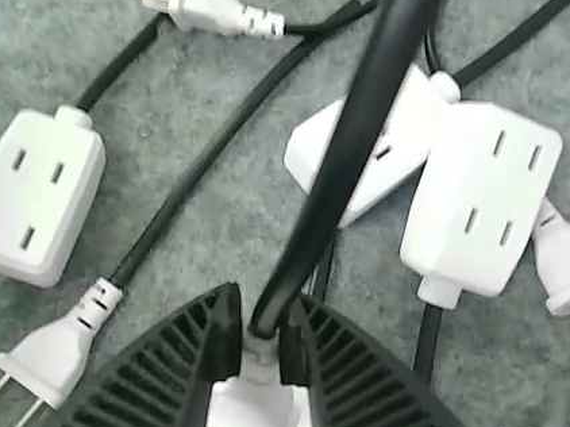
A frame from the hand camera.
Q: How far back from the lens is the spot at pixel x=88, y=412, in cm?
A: In this image, the depth of the spot at pixel x=88, y=412 is roughly 9.3 cm.
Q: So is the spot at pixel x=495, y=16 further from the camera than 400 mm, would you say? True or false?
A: false
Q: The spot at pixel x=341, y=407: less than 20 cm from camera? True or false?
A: true
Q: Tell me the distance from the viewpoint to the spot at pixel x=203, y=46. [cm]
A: Along the camera's viewing axis, the spot at pixel x=203, y=46 is 22.0 cm out.
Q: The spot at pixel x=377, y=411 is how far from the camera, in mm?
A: The spot at pixel x=377, y=411 is at a depth of 94 mm.
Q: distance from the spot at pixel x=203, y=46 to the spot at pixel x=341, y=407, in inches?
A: A string stretched from the spot at pixel x=203, y=46 to the spot at pixel x=341, y=407 would measure 6.2 in.
